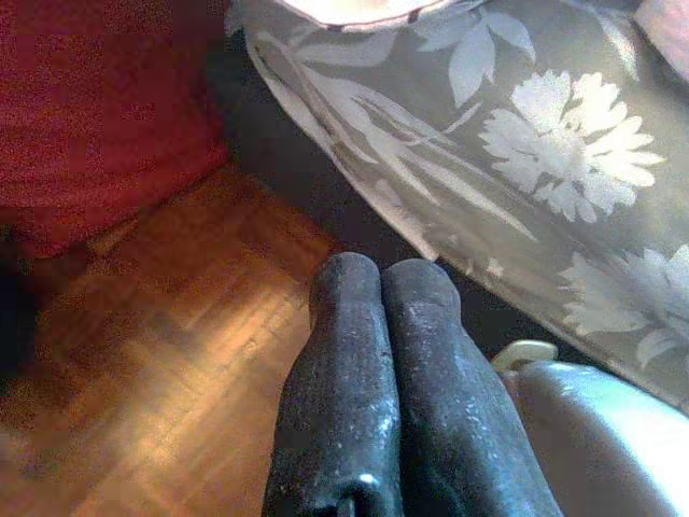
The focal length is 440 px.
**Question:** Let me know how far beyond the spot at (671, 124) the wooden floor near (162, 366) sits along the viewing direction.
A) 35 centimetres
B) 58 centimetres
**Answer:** A) 35 centimetres

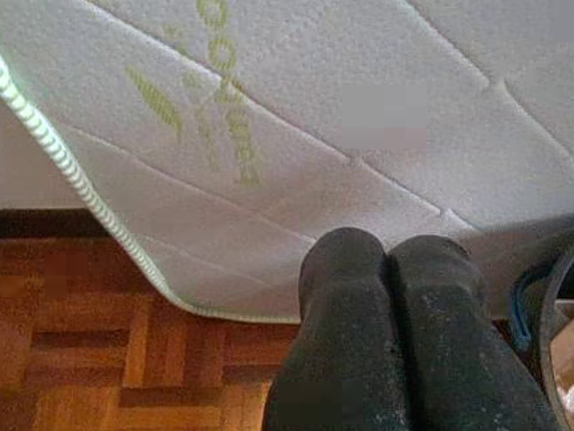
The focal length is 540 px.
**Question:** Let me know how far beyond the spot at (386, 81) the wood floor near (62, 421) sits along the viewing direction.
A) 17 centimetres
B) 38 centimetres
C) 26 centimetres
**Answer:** B) 38 centimetres

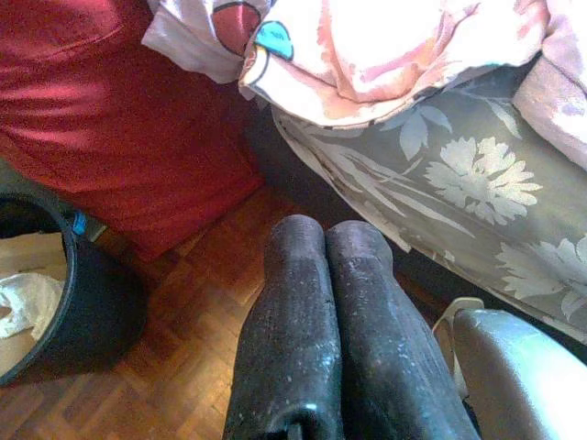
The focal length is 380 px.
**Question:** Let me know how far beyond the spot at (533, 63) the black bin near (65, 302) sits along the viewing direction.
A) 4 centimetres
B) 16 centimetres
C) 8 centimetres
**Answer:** B) 16 centimetres

